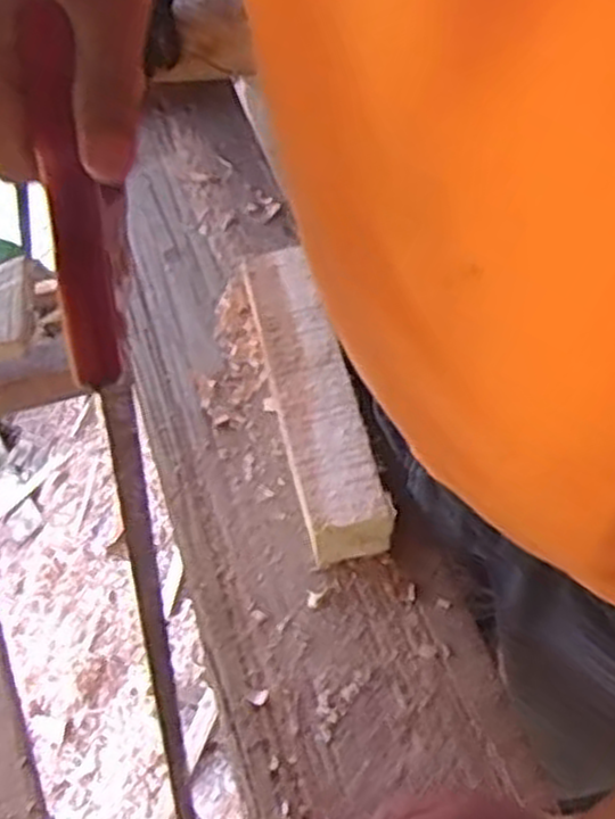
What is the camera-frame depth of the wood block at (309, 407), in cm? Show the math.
Edge pixels: (275, 250), (360, 558)
Physical span across the line of sight ≈ 21.3 cm
Span in the image = √((360 − 275)² + (558 − 250)²) = 320 px
Focal length ≈ 900 px
Depth = focal length × physical span ÷ span in the image = 900 × 21.3 ÷ 320 = 59.9 cm
